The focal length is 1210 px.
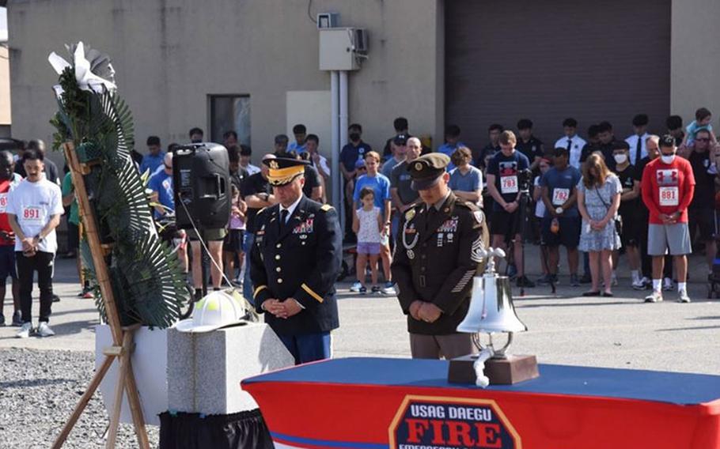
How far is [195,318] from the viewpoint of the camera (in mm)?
6598

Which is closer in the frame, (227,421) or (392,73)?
(227,421)

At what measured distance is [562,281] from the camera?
17.1 meters

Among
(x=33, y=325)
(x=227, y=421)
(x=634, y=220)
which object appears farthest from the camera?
(x=634, y=220)

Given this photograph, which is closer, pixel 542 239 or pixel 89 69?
pixel 89 69

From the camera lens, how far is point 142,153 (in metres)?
22.5

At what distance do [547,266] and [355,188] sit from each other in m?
2.81

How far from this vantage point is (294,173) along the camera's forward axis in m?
7.38

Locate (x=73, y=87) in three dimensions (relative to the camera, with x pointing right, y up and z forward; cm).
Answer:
(-165, 79, 697)

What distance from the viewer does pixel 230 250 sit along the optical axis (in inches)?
654

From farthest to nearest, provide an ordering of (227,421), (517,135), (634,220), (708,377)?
(517,135) → (634,220) → (227,421) → (708,377)

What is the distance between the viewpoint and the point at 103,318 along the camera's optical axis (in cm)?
738

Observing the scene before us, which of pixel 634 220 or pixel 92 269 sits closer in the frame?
pixel 92 269

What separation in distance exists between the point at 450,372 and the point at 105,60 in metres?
3.65

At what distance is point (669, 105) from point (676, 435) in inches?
607

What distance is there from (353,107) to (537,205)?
4.82 m

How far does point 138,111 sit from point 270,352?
1639 centimetres

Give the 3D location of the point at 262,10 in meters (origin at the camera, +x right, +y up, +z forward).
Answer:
(-1.72, 3.78, 21.39)

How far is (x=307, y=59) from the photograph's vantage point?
21.2 metres

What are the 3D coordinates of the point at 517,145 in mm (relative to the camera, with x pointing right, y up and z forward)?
(2413, 1203, 18531)

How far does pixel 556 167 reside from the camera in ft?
53.9

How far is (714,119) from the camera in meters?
17.9

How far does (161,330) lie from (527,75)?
13910mm
